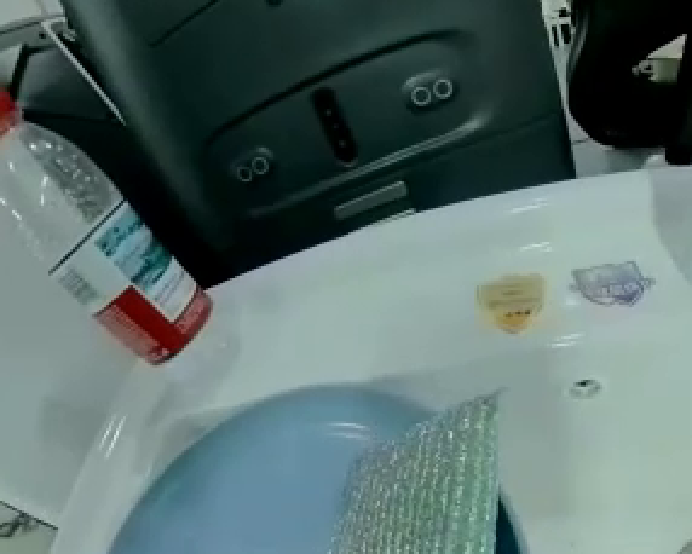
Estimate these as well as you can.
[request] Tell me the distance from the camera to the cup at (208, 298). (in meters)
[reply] no cup visible
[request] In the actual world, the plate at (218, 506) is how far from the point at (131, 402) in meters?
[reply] 0.146
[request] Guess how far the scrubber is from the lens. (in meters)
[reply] 0.094
